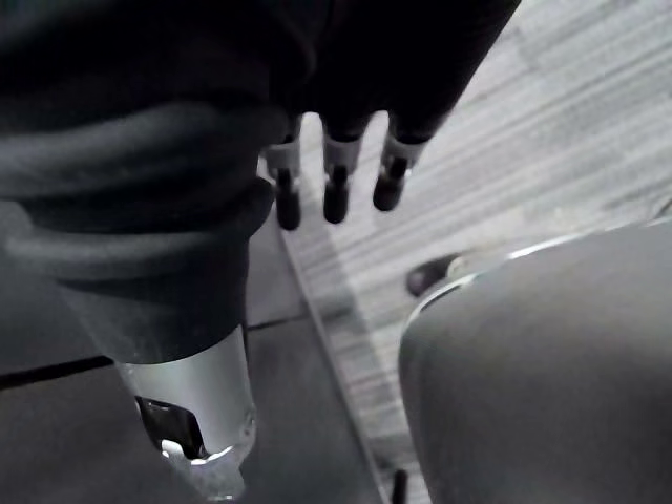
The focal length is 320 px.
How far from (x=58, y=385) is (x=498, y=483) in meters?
0.174

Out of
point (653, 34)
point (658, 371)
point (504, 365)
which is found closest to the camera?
point (658, 371)

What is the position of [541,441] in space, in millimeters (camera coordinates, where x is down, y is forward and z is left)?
(56, 98, -67)

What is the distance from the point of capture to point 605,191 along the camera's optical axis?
0.481 metres

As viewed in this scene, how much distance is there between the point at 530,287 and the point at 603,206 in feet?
1.615

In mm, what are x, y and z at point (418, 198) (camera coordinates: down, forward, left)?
(-116, 574, -165)

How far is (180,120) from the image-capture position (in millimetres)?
44

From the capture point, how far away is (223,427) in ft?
0.260

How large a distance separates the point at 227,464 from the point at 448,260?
533 millimetres

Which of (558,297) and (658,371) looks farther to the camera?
(558,297)

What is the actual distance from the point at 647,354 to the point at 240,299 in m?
0.122

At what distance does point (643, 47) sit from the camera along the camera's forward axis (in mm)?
460

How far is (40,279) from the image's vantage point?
14.4 centimetres

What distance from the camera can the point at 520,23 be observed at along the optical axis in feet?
1.696

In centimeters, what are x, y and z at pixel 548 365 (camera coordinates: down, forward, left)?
(3.6, 10.9, -7.7)

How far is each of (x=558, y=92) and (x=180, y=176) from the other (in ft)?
2.134

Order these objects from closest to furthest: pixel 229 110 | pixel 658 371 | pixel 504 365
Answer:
pixel 229 110 < pixel 658 371 < pixel 504 365

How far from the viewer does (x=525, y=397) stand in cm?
10.8

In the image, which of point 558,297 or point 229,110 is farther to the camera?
point 558,297

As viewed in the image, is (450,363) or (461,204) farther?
(461,204)

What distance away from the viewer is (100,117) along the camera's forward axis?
0.132ft

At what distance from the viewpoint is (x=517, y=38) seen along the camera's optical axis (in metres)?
0.519

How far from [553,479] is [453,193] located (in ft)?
1.711
